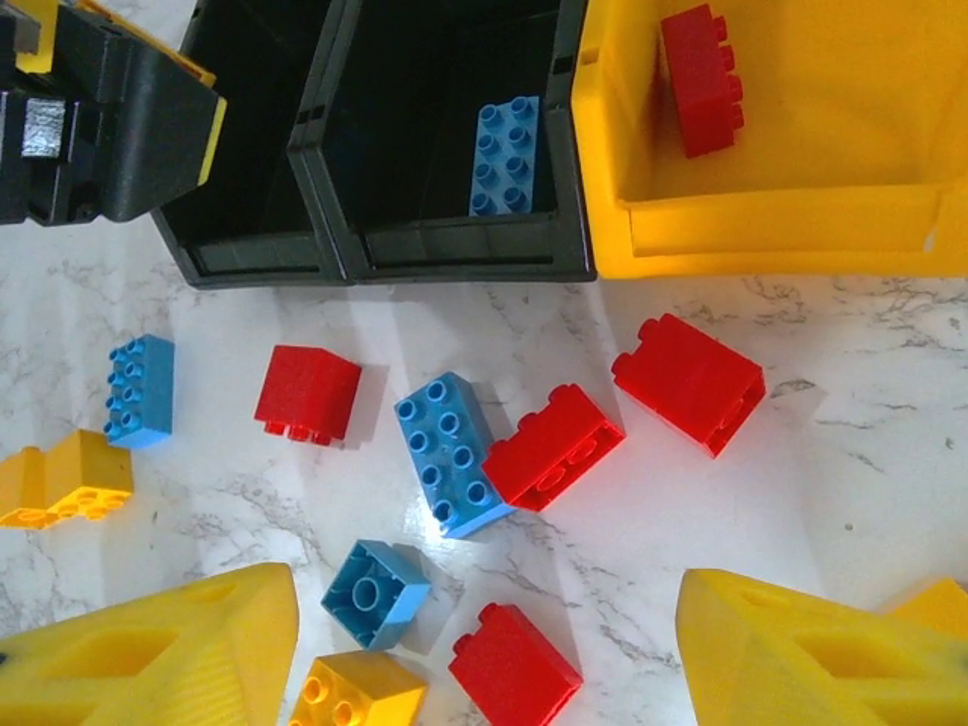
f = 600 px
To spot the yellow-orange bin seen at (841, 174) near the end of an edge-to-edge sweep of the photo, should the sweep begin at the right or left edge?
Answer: left
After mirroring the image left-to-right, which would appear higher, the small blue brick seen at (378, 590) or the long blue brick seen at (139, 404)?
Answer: the long blue brick
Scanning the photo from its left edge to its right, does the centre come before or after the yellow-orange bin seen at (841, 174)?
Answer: before
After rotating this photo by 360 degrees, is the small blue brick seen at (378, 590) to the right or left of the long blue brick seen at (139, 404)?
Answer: right
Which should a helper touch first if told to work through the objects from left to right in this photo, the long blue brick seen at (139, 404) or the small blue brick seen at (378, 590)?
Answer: the long blue brick
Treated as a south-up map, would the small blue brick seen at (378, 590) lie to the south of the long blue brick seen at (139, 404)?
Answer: no
